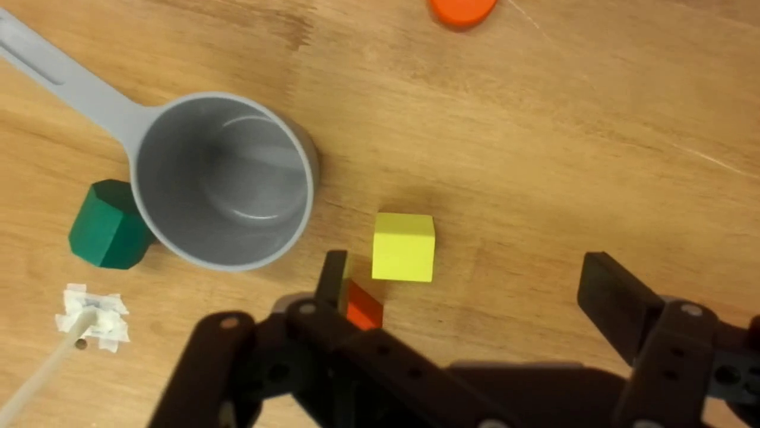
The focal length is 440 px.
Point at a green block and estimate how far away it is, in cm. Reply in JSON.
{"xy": [109, 229], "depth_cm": 23.4}
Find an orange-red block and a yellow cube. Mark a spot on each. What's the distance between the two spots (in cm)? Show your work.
Orange-red block: pixel (364, 308), depth ~ 25.8 cm
Yellow cube: pixel (404, 246), depth ~ 23.9 cm
Difference across the image ~ 4.4 cm
Depth difference = 25.8 - 23.9 = 1.9 cm
Total distance = sqrt(difference across the image**2 + depth difference**2) = sqrt(4.4**2 + 1.9**2) = 4.8 cm
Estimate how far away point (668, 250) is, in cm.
26.8
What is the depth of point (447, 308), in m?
0.282
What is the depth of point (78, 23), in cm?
24.3
